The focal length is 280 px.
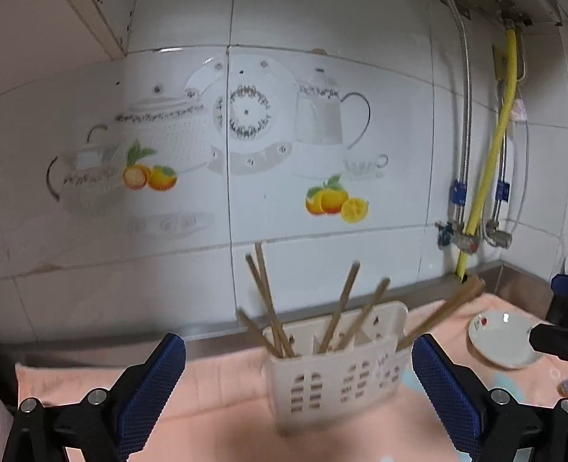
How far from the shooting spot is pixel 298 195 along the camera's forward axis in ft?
1.19

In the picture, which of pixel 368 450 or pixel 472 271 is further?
pixel 472 271

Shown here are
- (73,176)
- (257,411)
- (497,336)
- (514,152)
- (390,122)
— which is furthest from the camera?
(514,152)

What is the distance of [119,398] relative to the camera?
63 mm

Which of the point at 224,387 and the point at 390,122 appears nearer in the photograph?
the point at 224,387

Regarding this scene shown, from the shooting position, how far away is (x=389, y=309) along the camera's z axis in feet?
1.18

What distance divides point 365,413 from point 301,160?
0.36 metres

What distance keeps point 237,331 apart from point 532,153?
712 millimetres

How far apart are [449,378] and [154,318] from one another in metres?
0.36

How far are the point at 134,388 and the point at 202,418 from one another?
33.5cm

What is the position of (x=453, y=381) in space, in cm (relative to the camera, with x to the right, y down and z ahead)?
(5.3, 4.6, 6.8)

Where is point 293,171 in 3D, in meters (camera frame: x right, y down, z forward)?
(0.012, -0.075, 0.352)

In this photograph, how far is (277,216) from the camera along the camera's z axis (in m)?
0.36

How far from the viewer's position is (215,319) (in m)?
0.37

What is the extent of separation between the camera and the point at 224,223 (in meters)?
0.34

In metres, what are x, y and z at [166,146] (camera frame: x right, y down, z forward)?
(-0.134, -0.098, 0.295)

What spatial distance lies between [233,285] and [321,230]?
14.1cm

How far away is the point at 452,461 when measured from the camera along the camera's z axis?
8.62 inches

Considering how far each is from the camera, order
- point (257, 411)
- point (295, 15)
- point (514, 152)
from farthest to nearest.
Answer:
point (514, 152) → point (257, 411) → point (295, 15)

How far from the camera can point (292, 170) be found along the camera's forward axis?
35.1 cm

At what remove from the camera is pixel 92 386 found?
11.33 inches

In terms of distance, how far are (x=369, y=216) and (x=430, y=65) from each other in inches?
11.39
